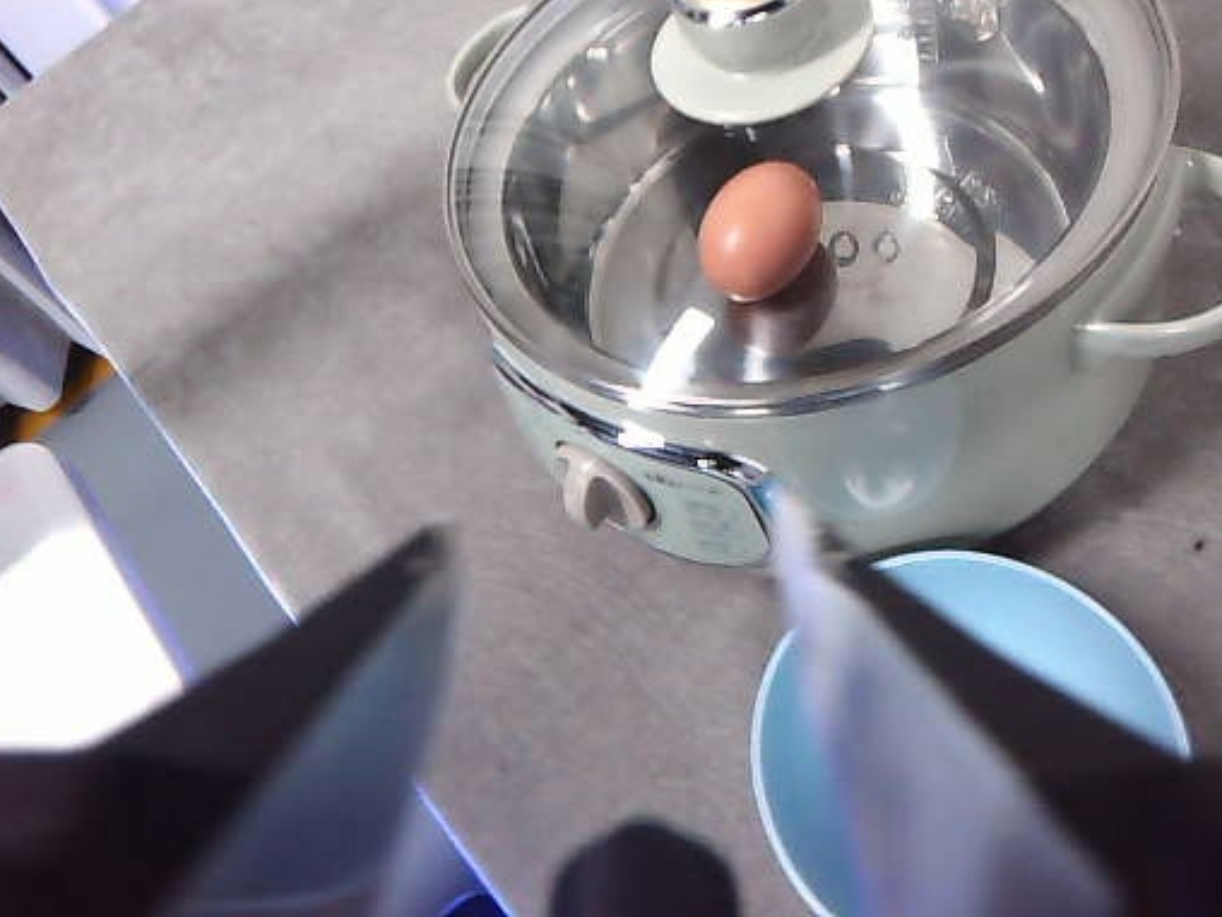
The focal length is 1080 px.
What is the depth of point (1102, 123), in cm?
33.1
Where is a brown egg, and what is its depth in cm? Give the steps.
Pixel: (761, 225)
Edge pixels: (720, 291), (802, 168)
Size in pixels = sqrt((802 - 720)^2 + (291 - 168)^2) = 148 px
Actual size ≈ 5.6 cm
Distance from the camera = focal length * actual size / size in pixels = 1080 * 5.6 / 148 = 40.9 cm
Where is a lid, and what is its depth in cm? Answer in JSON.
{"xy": [927, 37], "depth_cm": 41.0}
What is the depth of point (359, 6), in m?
0.731
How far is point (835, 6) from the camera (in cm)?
32.7
